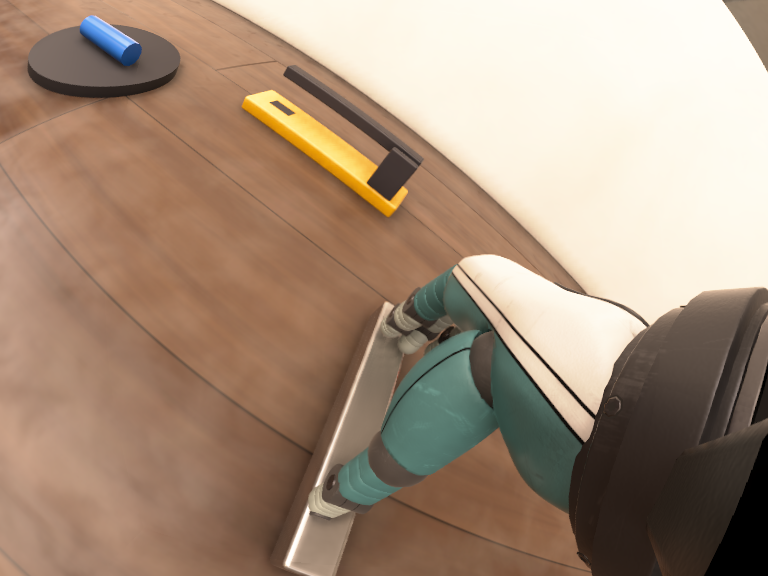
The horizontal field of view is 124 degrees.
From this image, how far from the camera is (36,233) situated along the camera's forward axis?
13.6cm

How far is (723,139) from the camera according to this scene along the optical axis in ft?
1.206

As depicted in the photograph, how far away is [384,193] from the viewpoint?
1.102 feet

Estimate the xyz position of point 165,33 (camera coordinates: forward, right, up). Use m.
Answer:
(0.328, -0.296, 0.344)

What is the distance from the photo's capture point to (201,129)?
26.8 centimetres

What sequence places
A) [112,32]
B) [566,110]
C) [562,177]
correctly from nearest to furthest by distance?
[112,32] → [566,110] → [562,177]

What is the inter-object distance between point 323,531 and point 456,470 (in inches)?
4.72

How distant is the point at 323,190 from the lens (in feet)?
1.043

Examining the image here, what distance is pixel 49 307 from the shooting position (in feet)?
0.414

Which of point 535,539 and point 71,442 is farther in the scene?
point 535,539

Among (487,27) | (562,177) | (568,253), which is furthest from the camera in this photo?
(568,253)

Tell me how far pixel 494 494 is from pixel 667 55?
0.636m

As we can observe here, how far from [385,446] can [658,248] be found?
680mm

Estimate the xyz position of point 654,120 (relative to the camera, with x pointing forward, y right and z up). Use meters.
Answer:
(0.410, 0.435, 0.269)

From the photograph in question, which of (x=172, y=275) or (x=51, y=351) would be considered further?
(x=172, y=275)

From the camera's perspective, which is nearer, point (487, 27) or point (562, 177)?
point (487, 27)

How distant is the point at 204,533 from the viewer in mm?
119

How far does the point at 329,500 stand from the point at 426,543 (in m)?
0.106

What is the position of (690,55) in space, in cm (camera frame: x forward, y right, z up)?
(32.0, 48.1, 36.5)

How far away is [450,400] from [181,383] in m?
0.140

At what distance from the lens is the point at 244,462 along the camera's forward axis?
152 mm

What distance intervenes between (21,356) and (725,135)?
0.850 m

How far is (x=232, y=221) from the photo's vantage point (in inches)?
9.23
